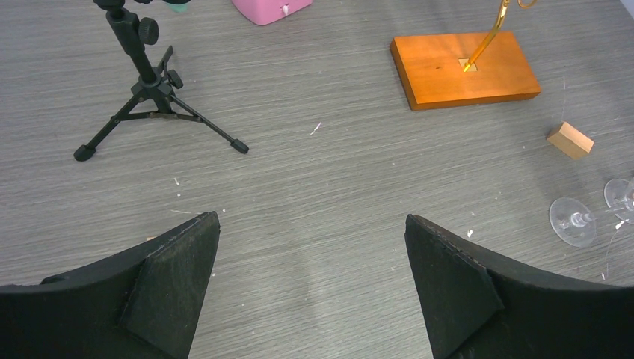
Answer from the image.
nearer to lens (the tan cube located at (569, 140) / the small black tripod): small black tripod
